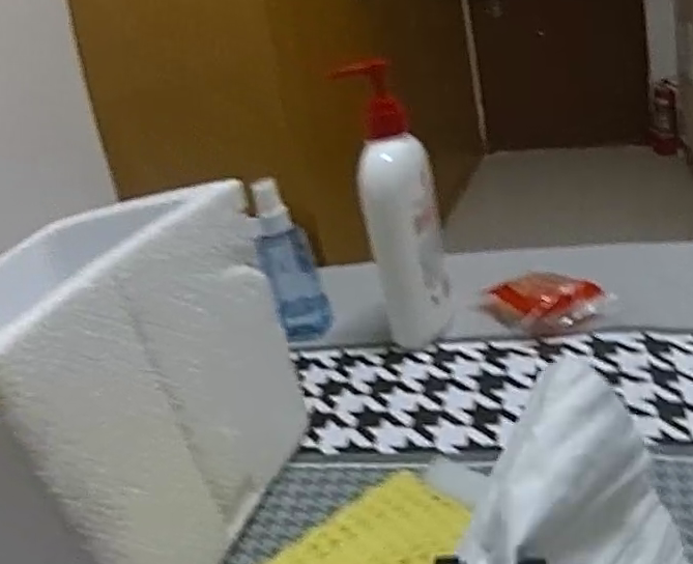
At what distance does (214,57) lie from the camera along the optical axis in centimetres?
150.4

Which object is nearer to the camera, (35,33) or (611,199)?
(35,33)

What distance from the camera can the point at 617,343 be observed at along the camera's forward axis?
1.295ft

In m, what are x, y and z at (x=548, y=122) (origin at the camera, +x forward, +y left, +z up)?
(3.761, -1.205, 1.031)

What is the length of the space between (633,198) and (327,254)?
5.970 ft

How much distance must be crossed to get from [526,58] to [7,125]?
3.085m

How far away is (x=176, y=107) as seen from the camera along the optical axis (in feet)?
5.243

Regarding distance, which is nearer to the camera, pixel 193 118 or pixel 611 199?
pixel 193 118

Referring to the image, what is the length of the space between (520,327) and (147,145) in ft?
4.850

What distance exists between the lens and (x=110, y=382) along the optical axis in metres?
0.250

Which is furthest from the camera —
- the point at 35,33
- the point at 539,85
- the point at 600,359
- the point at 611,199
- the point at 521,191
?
the point at 539,85

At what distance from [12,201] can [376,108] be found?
1.311m

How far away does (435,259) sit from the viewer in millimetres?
441

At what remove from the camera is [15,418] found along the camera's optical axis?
0.209m

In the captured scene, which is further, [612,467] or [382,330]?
[382,330]

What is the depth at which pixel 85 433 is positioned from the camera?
0.773ft

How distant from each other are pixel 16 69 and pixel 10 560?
147.0 centimetres

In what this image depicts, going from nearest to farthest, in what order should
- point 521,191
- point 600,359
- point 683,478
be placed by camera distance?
point 683,478 → point 600,359 → point 521,191

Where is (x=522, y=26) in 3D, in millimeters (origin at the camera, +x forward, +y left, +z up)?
(3556, -973, 1594)

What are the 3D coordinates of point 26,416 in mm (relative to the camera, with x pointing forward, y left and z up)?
(212, 121, -42)

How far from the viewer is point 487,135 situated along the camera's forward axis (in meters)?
3.931

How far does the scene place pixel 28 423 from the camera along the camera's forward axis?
0.213 m

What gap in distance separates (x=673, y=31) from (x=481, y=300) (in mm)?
3599
